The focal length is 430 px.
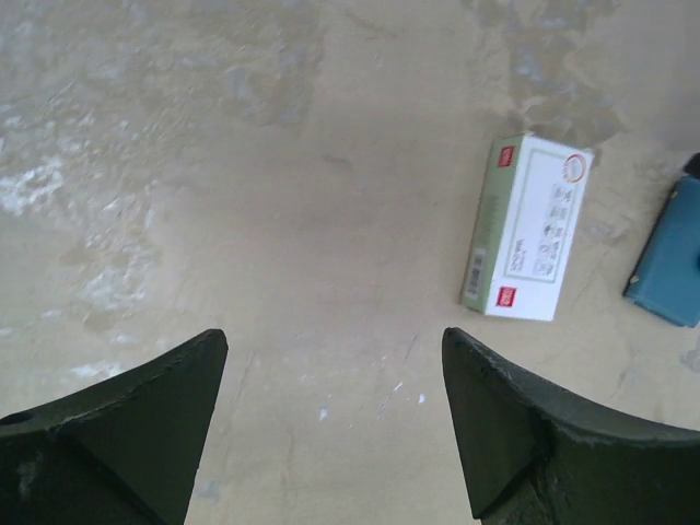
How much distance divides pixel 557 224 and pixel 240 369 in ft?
0.709

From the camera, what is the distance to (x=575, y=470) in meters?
0.062

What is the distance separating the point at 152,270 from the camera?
0.234 metres

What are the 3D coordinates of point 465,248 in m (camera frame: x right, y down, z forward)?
(0.075, -0.012, 0.289)

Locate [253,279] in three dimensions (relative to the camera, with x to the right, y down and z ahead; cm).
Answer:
(-6.0, 0.8, 25.1)

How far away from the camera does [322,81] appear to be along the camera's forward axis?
24.2 centimetres

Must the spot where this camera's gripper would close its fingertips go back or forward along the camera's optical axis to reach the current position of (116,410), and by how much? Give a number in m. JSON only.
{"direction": "back", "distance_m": 0.070}

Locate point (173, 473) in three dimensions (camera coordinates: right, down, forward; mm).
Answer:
(-45, 51, 103)

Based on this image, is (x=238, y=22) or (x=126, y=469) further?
(x=238, y=22)

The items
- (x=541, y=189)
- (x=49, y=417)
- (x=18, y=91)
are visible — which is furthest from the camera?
(x=541, y=189)

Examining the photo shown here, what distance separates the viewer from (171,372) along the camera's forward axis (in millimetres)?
102

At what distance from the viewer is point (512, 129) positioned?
0.930 feet

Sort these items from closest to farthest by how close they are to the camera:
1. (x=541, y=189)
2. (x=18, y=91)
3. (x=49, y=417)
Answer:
(x=49, y=417) < (x=18, y=91) < (x=541, y=189)

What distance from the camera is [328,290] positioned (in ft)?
0.873

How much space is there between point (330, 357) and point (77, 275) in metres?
0.151

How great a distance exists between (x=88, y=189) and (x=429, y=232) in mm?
197

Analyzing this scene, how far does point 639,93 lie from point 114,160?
353 millimetres

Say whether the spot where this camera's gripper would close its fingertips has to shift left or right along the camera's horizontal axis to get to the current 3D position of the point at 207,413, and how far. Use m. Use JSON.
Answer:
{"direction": "left", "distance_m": 0.037}

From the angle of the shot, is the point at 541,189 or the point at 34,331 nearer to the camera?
the point at 34,331

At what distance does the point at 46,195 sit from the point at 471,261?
9.66 inches

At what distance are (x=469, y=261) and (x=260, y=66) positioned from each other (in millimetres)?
176

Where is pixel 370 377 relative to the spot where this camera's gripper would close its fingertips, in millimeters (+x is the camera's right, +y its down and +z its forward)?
(18, 50, 138)

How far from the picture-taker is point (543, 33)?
0.278 meters

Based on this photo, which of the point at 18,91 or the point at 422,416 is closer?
the point at 18,91

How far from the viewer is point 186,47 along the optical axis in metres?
0.219

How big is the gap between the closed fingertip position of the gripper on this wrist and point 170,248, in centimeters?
13.3

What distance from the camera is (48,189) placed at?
0.698ft
